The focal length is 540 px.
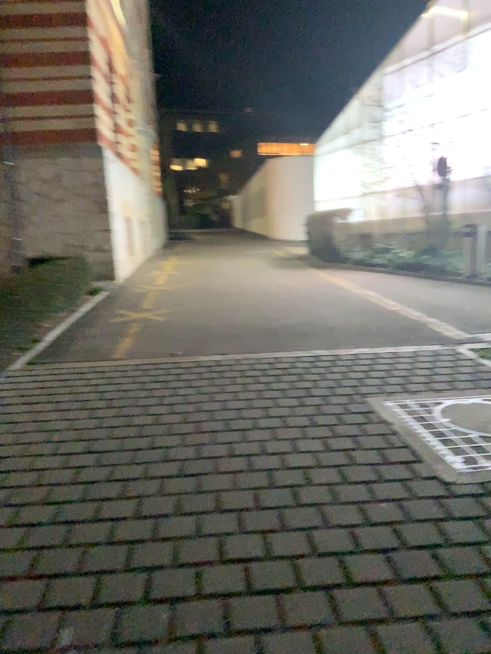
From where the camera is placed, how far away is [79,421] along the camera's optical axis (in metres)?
3.86

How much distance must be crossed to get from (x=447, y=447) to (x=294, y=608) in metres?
1.69

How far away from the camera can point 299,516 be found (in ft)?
8.57

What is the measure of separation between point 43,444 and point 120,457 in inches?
22.4

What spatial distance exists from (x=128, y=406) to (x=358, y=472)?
1897 mm

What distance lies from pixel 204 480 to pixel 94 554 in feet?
2.59

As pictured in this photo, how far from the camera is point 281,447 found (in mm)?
3396

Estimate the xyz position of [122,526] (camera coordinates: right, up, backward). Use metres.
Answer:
(-0.57, -0.97, -2.55)

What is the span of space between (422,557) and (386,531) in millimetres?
216

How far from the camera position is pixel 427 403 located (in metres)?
4.03

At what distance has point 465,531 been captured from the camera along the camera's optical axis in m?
2.45

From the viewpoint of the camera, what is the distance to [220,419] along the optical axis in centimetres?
388

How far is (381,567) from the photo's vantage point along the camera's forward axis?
221 cm

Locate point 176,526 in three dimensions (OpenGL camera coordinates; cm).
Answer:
(-32, -96, -254)

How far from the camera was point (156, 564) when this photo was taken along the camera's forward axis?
226 cm

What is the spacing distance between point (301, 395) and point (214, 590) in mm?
2321

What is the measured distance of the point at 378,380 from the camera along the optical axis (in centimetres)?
463

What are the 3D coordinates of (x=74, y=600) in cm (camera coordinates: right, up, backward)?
(-64, -106, -206)
